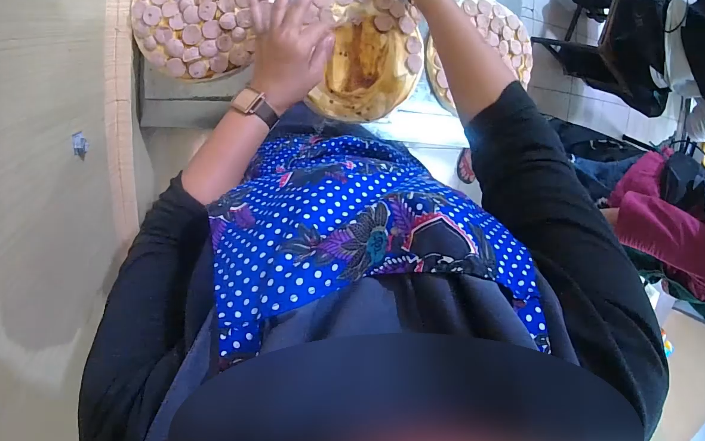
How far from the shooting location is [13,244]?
23.1 centimetres

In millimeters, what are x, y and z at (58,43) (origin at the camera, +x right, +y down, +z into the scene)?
(-304, -183, 257)

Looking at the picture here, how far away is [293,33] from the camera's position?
0.366 m

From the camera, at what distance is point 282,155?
49.2 centimetres

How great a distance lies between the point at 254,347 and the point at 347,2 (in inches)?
17.64

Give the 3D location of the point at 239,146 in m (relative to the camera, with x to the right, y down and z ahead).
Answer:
(-0.122, -0.080, 0.380)

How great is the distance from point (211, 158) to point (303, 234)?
0.192 meters

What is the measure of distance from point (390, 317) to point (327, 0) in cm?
42.0

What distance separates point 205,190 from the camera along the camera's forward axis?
36.3cm

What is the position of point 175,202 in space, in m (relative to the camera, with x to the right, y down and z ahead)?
(-0.190, -0.017, 0.362)

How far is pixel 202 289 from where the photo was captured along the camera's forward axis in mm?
239

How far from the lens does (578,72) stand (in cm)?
135.2

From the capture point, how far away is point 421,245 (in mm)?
236

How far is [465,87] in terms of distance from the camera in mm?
383

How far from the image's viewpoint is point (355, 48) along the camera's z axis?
469mm
